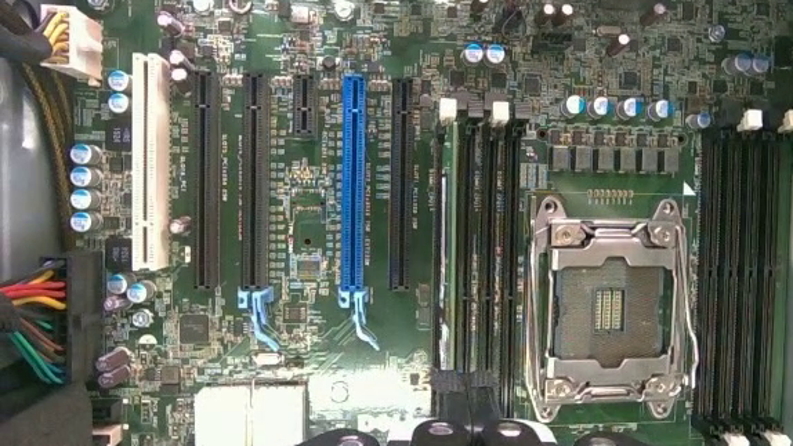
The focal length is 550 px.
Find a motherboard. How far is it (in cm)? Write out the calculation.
Position in the image: (361, 192)
Endpoints: (79, 242), (784, 247)
Size in pixels = sqrt((784 - 79)**2 + (247 - 242)**2) = 705 px
Physical size ~ 31.8 cm
Depth = focal length * physical size / size in pixels = 550 * 31.8 / 705 = 24.8 cm
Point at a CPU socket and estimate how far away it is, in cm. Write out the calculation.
Position in the image: (609, 330)
Endpoints: (611, 218), (611, 401)
Size in pixels = 401 - 218 = 183 px
Physical size ~ 8.4 cm
Depth = focal length * physical size / size in pixels = 550 * 8.4 / 183 = 25.2 cm
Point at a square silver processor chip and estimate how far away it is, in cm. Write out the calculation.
Position in the image: (243, 423)
Endpoints: (195, 435), (306, 429)
Size in pixels = sqrt((306 - 195)**2 + (435 - 429)**2) = 111 px
Physical size ~ 4.5 cm
Depth = focal length * physical size / size in pixels = 550 * 4.5 / 111 = 22.3 cm
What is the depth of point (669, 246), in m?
0.248
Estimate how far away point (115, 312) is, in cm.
22.8
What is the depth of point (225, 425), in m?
0.226
